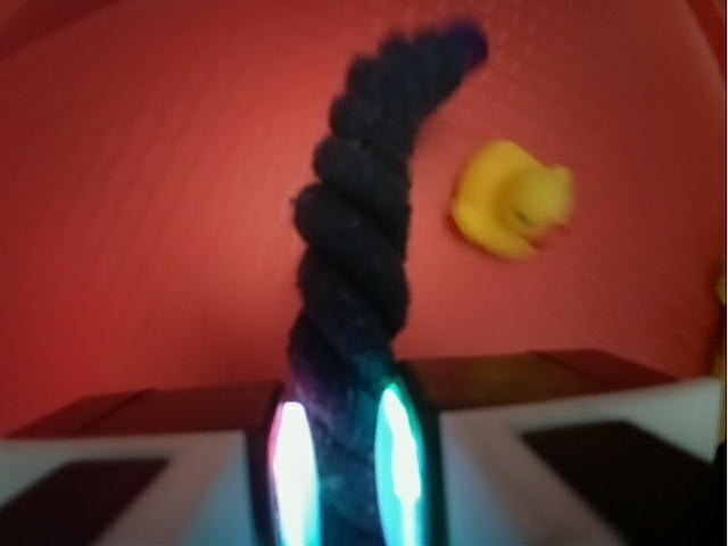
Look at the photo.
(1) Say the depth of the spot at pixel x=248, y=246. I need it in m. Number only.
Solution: 0.117
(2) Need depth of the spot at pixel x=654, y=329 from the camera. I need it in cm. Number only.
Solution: 12.4
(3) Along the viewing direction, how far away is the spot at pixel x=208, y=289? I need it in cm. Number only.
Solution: 11.8
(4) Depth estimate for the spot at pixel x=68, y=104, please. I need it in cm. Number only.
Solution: 11.2
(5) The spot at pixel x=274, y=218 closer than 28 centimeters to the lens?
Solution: yes
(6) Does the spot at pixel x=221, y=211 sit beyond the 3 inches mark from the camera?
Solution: yes
